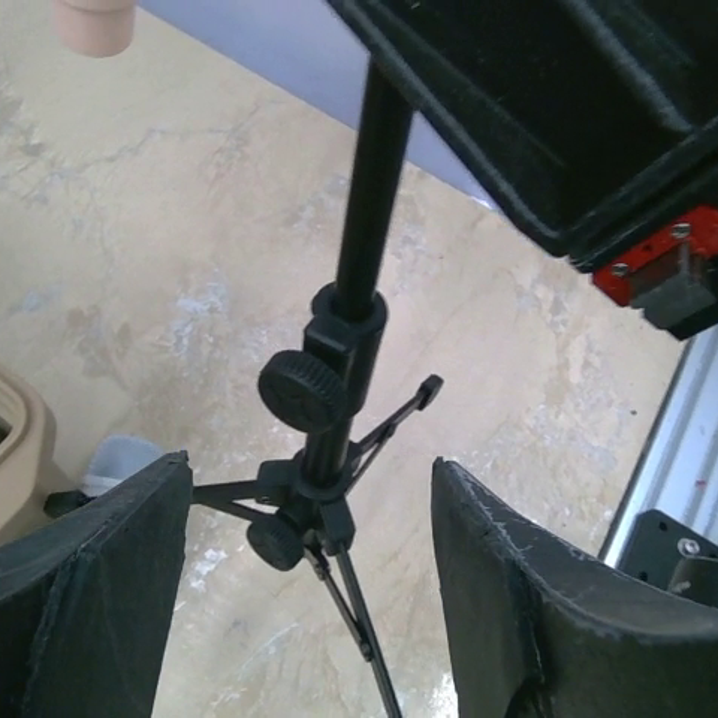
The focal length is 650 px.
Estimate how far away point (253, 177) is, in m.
0.535
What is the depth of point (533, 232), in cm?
9.2
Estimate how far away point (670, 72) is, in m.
0.075
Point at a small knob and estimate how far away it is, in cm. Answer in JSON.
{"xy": [298, 382], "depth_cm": 15.5}
